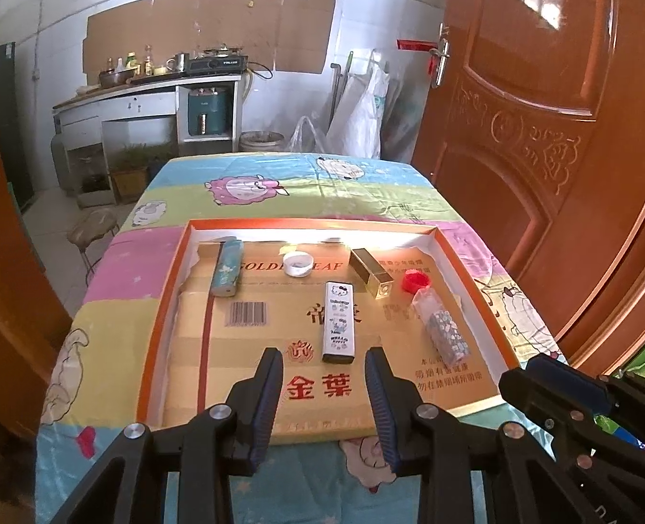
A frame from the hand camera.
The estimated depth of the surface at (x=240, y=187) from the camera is 445 millimeters.
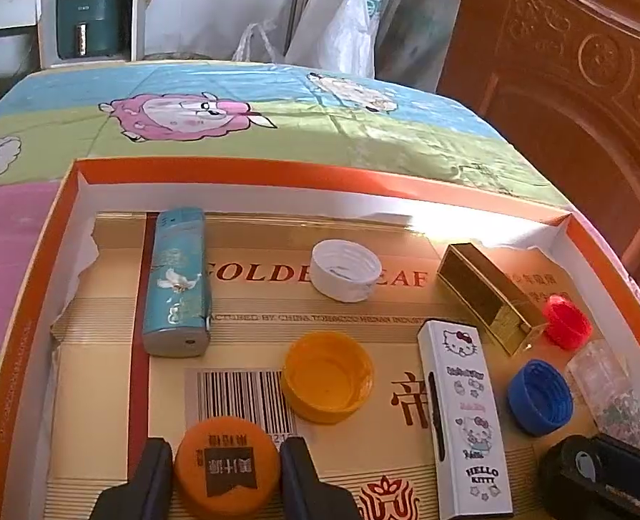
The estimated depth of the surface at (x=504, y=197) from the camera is 249 millimeters.
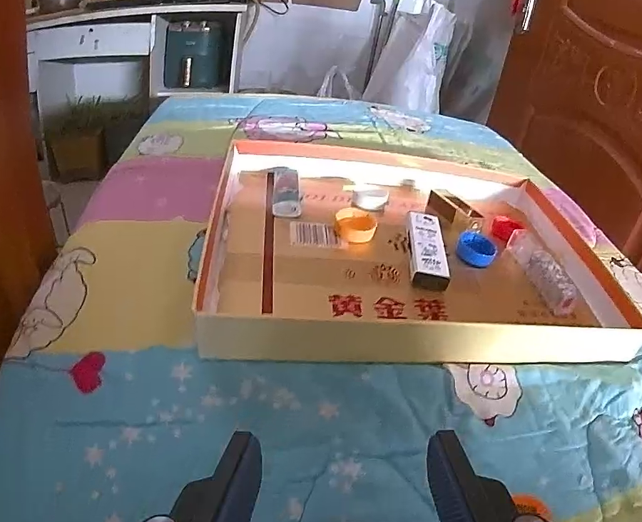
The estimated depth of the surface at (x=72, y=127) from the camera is 1662 millimeters.
